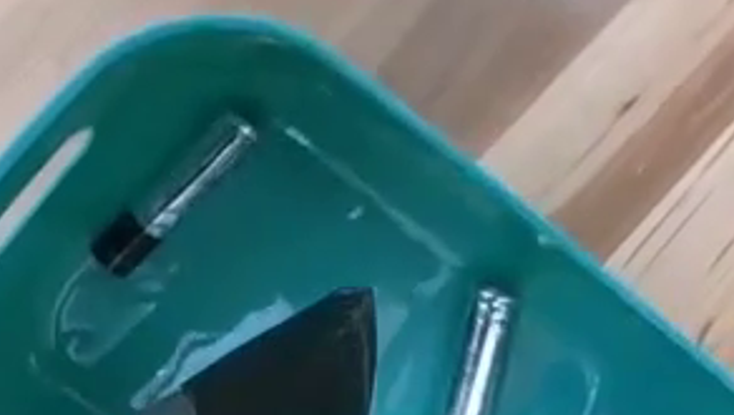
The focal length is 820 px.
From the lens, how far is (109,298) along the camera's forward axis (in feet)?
0.65

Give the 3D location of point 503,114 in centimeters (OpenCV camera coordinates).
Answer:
(3.5, -2.4, 20.3)

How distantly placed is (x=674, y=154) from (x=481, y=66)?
0.06m

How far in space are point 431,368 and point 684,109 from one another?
0.10 m

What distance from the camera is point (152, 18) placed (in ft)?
0.63

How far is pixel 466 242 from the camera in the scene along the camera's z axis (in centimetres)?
20.4

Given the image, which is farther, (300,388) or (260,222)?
(260,222)

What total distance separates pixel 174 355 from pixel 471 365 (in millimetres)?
71

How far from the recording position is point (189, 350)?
20.2 cm

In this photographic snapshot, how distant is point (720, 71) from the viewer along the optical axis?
20.7 centimetres

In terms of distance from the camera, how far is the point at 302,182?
0.655 feet

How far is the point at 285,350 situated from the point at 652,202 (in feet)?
0.50

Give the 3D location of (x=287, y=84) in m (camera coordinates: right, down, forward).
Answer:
(-0.017, -0.028, 0.190)

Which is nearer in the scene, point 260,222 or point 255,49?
point 255,49

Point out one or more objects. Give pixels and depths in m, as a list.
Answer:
- teal bin [21, 265]: 0.190 m

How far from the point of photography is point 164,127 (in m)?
0.19

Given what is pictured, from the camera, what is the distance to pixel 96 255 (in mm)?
194
